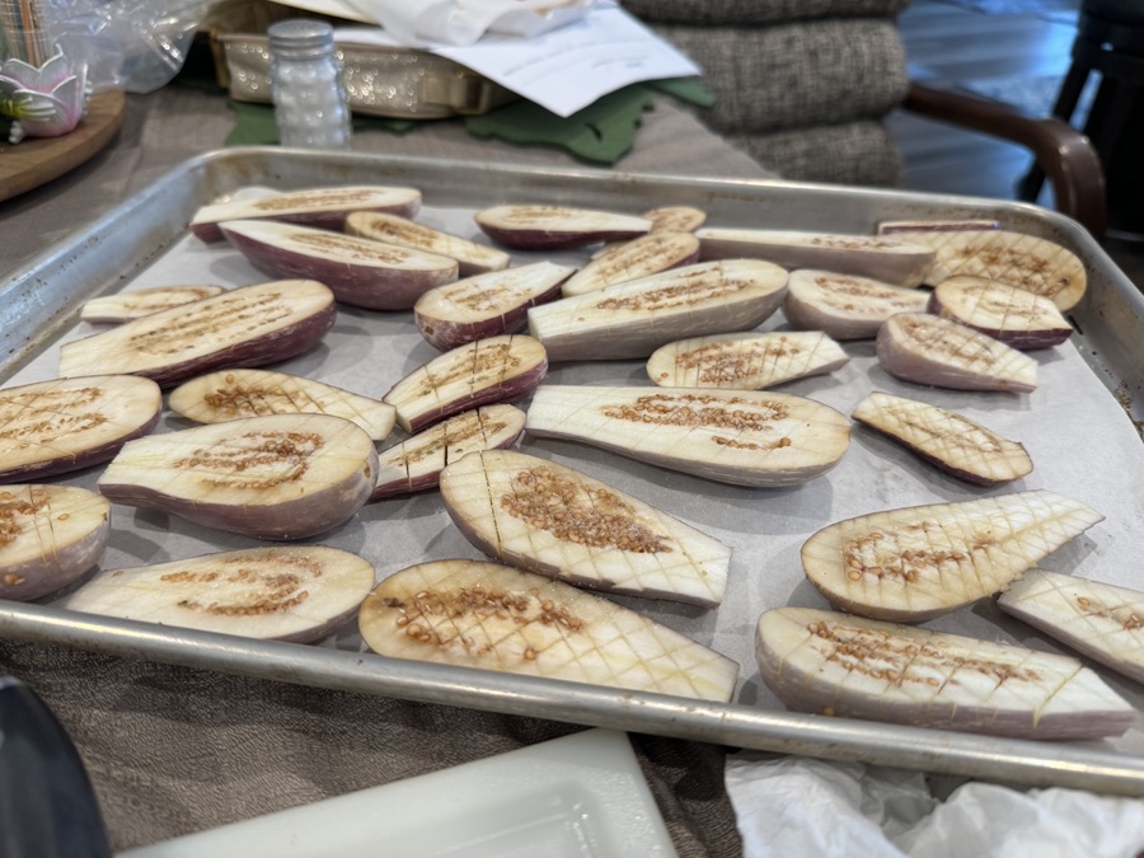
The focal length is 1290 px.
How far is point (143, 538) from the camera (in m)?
0.53
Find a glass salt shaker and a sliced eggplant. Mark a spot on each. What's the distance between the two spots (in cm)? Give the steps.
Glass salt shaker: pixel (308, 85), depth ≈ 76.3 cm
Sliced eggplant: pixel (534, 631), depth ≈ 47.2 cm
Difference across the image ≈ 31.2 cm
Depth difference = 76.3 - 47.2 = 29.1 cm
Total distance = √(difference across the image² + depth difference²) = √(31.2² + 29.1²) = 42.7 cm
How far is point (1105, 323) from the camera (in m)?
0.66
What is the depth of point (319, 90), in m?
0.77
